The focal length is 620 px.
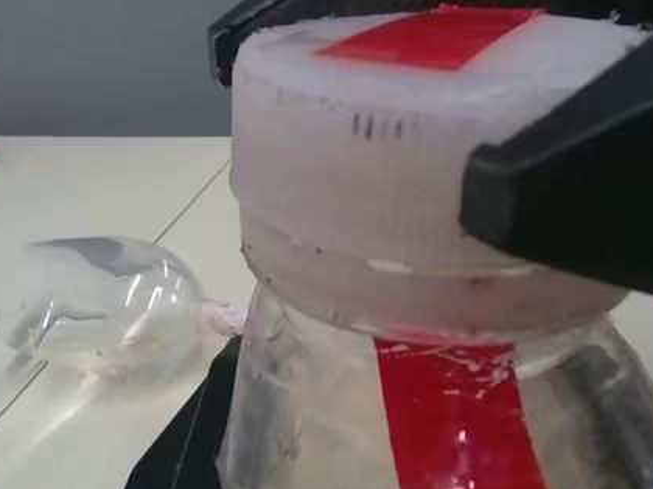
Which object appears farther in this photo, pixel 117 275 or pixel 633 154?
pixel 117 275

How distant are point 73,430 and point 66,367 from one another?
0.042 meters

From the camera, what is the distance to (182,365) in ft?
1.039

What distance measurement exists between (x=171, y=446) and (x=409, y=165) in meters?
0.039

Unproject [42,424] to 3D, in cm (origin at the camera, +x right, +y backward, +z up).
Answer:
(-13.4, -29.0, -8.6)

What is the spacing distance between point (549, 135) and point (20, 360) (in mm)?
346

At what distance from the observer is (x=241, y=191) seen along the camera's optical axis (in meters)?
0.063

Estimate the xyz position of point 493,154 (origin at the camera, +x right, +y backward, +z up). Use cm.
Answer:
(1.5, -5.6, 0.8)

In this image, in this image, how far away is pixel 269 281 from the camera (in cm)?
6.3

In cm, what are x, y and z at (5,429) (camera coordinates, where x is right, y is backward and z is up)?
(-15.2, -29.0, -8.8)

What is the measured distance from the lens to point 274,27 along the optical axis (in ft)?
0.227

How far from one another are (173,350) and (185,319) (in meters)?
0.022

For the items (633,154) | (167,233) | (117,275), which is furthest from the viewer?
(167,233)

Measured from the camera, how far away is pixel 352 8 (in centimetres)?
7.5

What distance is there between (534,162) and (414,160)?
0.013m

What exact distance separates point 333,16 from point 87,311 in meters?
0.252

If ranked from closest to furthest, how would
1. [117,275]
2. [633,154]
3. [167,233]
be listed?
[633,154], [117,275], [167,233]

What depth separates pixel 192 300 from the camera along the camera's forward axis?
29.2 cm

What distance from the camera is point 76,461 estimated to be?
268 mm

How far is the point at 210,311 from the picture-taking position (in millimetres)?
288

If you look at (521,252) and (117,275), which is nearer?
(521,252)

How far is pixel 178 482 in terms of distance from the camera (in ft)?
0.202
